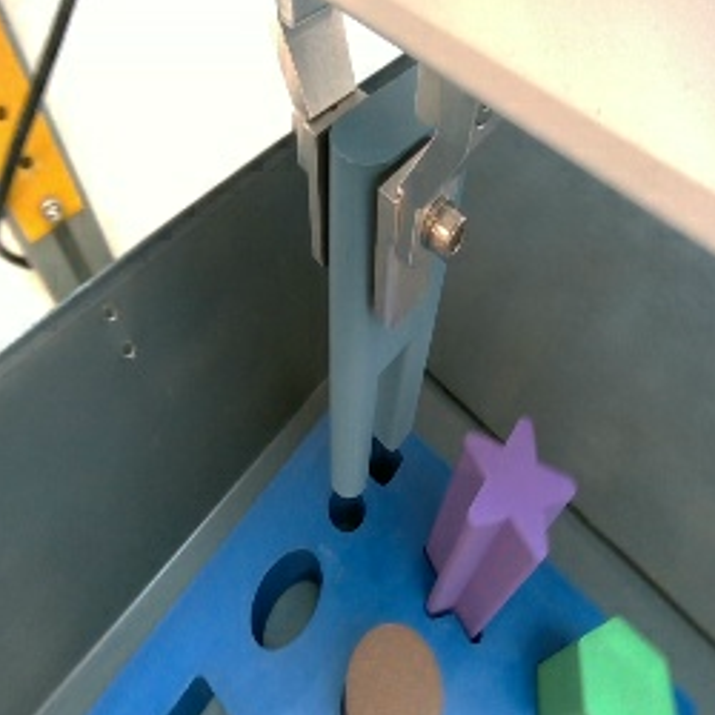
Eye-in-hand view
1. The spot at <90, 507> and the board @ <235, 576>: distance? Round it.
9cm
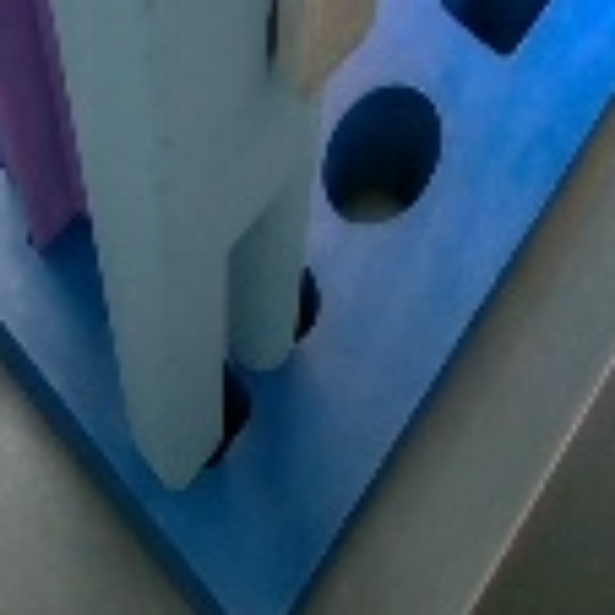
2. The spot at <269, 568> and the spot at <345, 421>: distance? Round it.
4cm
